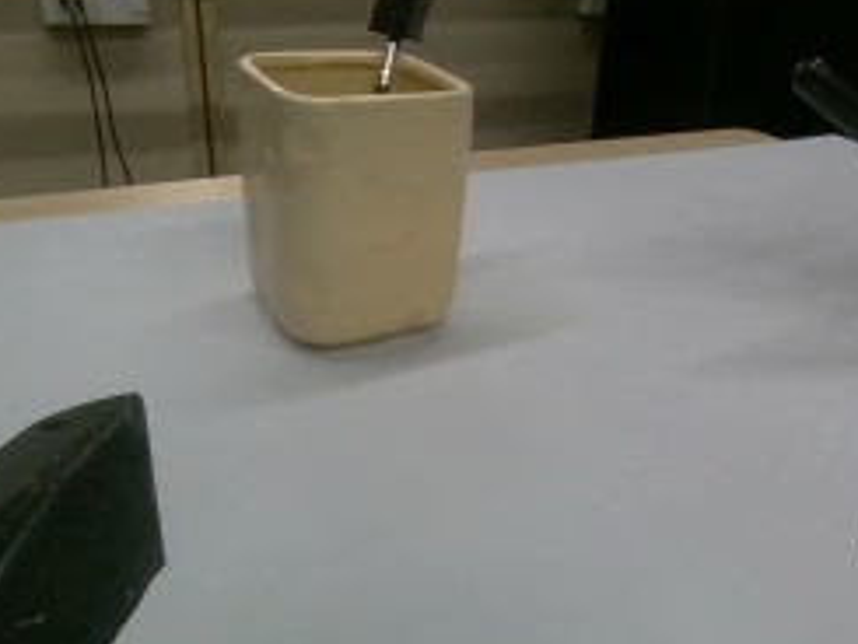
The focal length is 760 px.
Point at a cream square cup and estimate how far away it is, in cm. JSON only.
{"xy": [351, 152], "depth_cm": 28.2}
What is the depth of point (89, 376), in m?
0.306
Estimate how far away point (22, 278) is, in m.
0.369
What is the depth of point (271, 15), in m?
1.443
